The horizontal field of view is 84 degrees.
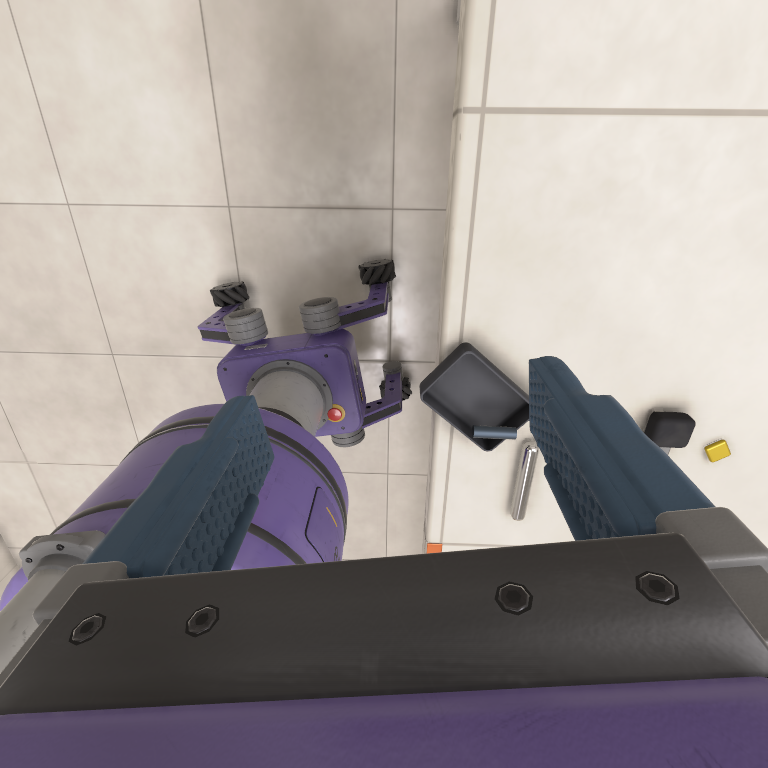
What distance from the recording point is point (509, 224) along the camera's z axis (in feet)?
1.565

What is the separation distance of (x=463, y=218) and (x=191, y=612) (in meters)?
0.482

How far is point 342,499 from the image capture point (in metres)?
0.624

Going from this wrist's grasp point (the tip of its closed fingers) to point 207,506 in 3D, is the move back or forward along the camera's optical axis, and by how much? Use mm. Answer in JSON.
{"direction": "back", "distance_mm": 40}

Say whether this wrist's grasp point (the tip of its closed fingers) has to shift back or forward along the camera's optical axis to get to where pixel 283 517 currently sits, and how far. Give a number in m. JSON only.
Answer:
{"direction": "forward", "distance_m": 0.324}

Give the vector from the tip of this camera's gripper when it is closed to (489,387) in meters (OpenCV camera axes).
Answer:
(0.136, -0.005, 0.412)

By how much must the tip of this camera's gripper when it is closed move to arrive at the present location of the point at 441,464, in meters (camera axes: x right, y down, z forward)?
(0.081, 0.108, 0.474)

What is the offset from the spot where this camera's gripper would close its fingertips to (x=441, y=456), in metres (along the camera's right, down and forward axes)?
(0.080, 0.096, 0.468)

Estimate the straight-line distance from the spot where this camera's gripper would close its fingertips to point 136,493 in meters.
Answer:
0.402

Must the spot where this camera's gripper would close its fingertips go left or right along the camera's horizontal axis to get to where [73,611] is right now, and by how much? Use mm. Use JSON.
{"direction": "left", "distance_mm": 51}

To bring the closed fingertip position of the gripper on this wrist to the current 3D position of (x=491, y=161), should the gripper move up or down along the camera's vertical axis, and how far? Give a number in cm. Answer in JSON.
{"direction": "up", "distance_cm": 24.4}

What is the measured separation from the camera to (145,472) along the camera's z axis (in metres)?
0.476

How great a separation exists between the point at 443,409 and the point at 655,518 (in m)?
0.494

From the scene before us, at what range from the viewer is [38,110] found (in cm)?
108.6

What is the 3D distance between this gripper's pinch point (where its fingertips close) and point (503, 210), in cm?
39.7

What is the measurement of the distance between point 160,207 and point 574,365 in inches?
45.80

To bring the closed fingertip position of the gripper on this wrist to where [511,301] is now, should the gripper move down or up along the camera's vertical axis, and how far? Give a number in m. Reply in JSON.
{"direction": "up", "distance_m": 0.109}

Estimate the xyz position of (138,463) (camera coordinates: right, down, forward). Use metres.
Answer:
(-0.288, 0.093, 0.501)

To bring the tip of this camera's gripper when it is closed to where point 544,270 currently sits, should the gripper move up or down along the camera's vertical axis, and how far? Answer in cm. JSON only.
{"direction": "up", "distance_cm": 14.2}

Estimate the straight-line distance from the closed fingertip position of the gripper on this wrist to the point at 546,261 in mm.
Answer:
415
